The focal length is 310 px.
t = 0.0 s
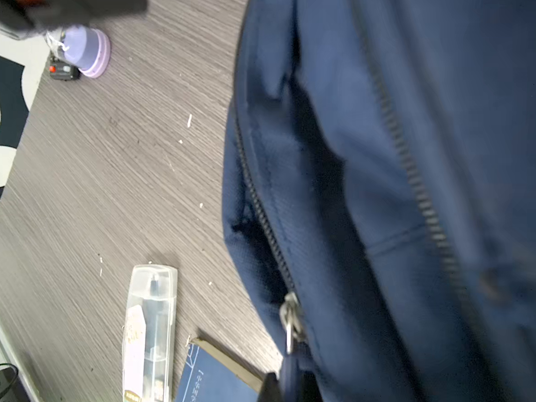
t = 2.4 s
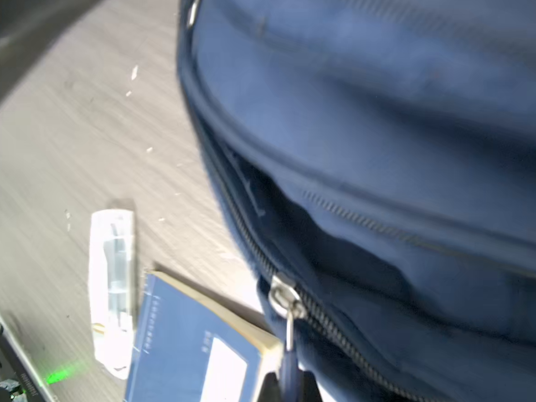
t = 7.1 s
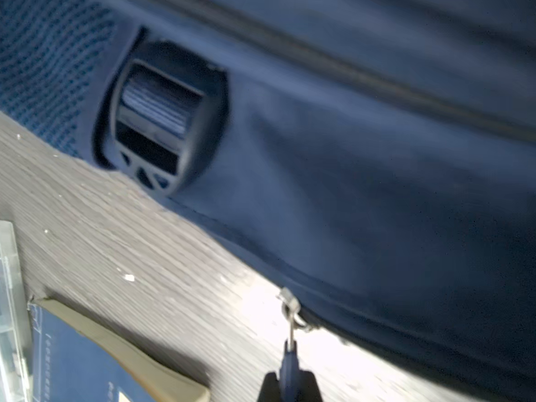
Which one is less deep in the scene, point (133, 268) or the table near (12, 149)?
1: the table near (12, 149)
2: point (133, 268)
2
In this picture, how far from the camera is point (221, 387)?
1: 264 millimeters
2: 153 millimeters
2
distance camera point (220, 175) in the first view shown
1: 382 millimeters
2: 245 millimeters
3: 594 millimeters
2
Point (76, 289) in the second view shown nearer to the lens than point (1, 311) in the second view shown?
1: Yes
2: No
1
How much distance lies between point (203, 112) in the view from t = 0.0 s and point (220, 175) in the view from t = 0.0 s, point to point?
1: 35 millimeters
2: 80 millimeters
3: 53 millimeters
3
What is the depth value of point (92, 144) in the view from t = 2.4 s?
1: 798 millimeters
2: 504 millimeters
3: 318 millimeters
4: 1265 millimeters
3
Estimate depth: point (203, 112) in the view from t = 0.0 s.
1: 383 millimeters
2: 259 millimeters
2
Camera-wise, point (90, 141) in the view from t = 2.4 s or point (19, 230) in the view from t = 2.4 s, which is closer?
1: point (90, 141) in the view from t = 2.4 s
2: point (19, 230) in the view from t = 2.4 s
1
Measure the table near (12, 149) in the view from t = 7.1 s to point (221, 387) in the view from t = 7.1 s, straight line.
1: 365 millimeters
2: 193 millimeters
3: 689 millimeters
2
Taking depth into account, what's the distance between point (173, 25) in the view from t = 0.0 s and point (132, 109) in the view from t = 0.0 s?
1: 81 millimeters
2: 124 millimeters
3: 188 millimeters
1
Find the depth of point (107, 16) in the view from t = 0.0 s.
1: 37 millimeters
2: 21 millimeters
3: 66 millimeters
3
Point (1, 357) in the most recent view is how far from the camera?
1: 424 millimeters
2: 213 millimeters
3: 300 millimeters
2
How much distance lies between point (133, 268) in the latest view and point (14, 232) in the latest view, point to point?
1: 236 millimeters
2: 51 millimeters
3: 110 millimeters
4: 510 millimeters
3
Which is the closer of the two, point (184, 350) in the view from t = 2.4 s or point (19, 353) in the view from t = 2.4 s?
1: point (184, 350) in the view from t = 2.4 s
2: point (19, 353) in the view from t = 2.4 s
1
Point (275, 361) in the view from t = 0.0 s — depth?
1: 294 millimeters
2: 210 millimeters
2
